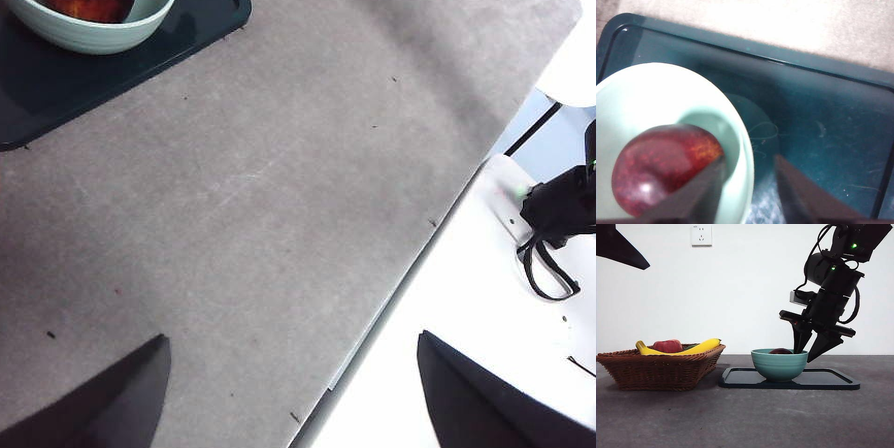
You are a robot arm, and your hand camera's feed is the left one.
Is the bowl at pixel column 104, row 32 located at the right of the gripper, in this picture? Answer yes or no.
No
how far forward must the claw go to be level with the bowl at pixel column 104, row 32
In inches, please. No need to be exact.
About 9 in
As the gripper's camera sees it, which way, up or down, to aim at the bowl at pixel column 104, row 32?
Up
